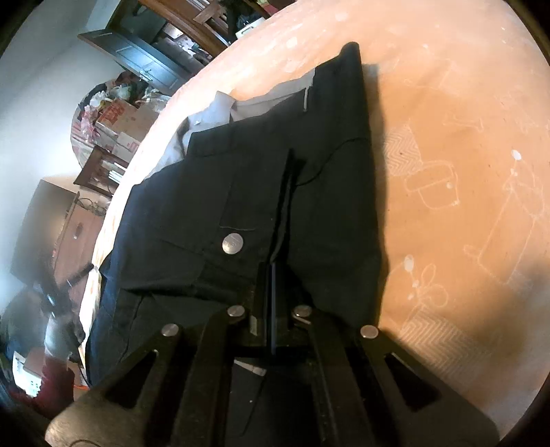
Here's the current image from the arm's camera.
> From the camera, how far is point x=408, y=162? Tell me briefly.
The camera is 84 millimetres from point x=408, y=162.
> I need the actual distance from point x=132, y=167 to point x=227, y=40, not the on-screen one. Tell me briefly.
About 1462 millimetres apart.
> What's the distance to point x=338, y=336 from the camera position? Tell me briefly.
64 millimetres, roughly.
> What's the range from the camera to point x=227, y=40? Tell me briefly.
Around 1328 millimetres.
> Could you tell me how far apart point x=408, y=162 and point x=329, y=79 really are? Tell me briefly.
I get 100 millimetres.
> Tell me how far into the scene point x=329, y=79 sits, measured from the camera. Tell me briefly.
I'd say 137 millimetres.
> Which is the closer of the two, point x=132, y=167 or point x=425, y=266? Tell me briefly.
Should be point x=425, y=266.
